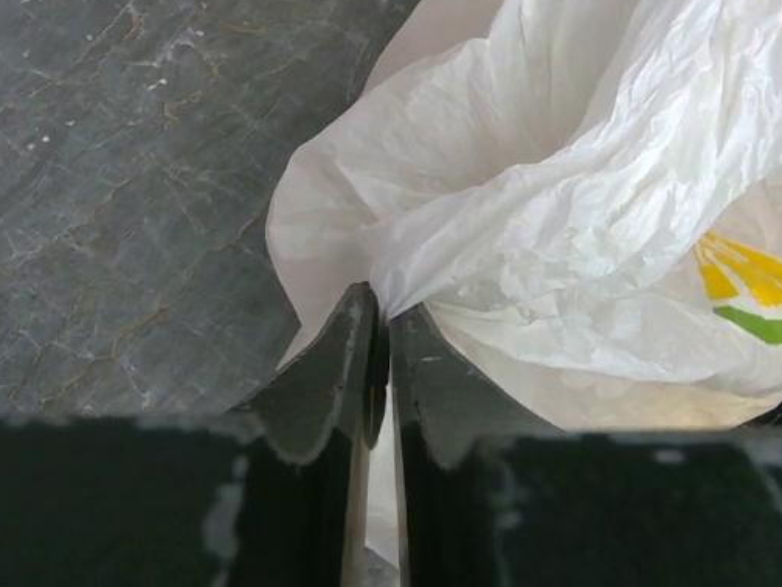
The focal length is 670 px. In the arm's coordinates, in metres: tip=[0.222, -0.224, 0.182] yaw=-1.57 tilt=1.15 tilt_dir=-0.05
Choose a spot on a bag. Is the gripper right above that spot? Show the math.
Bag: at (666, 151)
Going straight down, the gripper lands at: (381, 299)
Error right in the picture ≈ 0.059 m
Error up in the picture ≈ 0.029 m
Picture right, in the arm's axes = (cos(yaw), sin(yaw)) = (cos(-1.57), sin(-1.57)) = (0.001, -1.000)
Picture up, in the arm's axes = (-sin(yaw), cos(yaw)) = (1.000, 0.001)
Move = error right × picture right + error up × picture up = 0.059 × (0.001, -1.000) + 0.029 × (1.000, 0.001) = (0.029, -0.059) m
New position = tip + move = (0.222, -0.224) + (0.029, -0.059) = (0.251, -0.283) m
Length of the move = √(0.029² + (-0.059)²) = 0.066 m
Lined up (within 0.02 m)? 0.066 ≥ 0.02, so no
